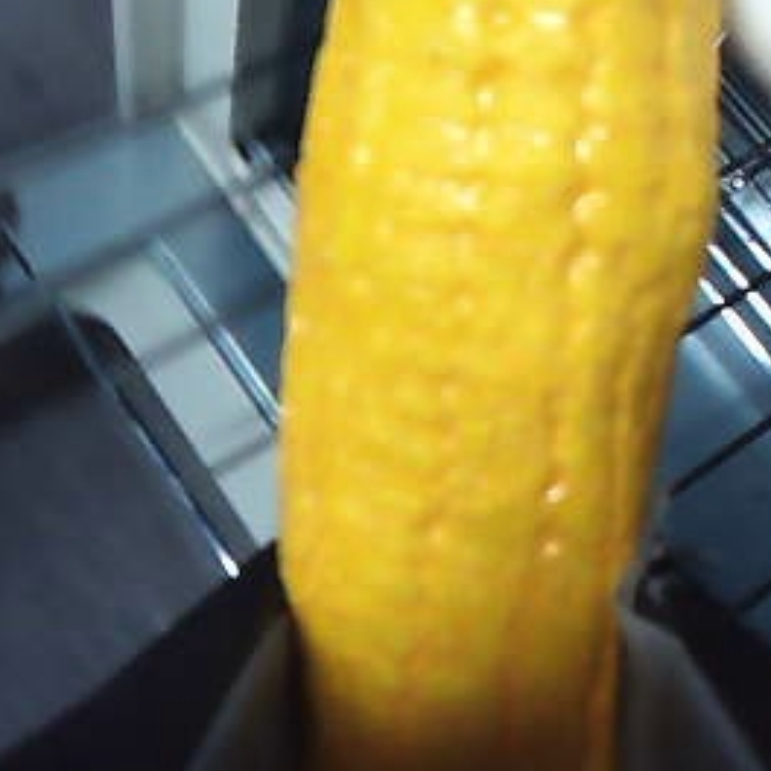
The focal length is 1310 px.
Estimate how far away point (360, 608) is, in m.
0.108
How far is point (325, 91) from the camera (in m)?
0.106
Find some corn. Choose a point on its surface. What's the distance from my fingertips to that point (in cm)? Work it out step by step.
Where the fingertips would meet: pixel (462, 576), depth: about 13.4 cm
Corn: pixel (500, 267), depth: about 9.9 cm
Ahead = object depth - fingertip depth = 9.9 - 13.4 = -3.5 cm
Right of the fingertips: about 0.3 cm
Down from the fingertips: about -3.0 cm
Straight-line distance = sqrt(ahead^2 + right^2 + down^2) = sqrt((-3.5)^2 + 0.3^2 + (-3.0)^2) = 4.6 cm
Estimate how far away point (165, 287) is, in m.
0.314
